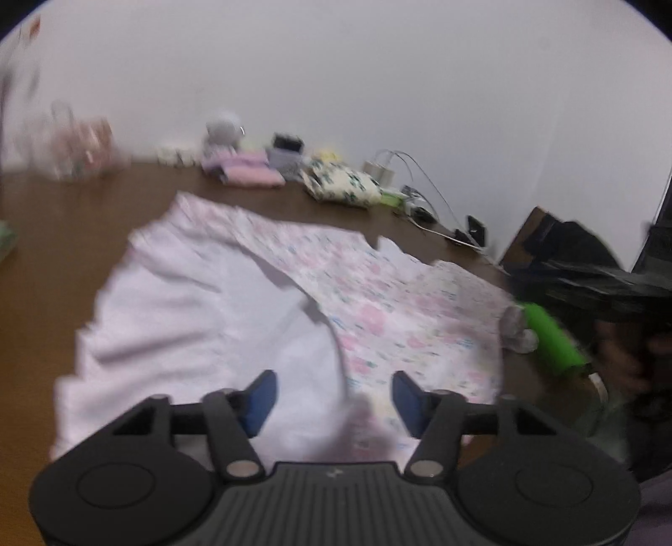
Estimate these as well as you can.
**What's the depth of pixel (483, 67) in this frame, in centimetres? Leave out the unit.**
70.3

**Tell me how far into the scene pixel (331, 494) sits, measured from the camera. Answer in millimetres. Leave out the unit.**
53

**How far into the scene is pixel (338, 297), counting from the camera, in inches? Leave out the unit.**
12.1

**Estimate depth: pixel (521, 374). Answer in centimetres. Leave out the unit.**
32.4

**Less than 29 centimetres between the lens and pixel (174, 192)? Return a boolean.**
false

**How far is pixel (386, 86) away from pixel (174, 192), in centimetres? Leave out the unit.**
61.0

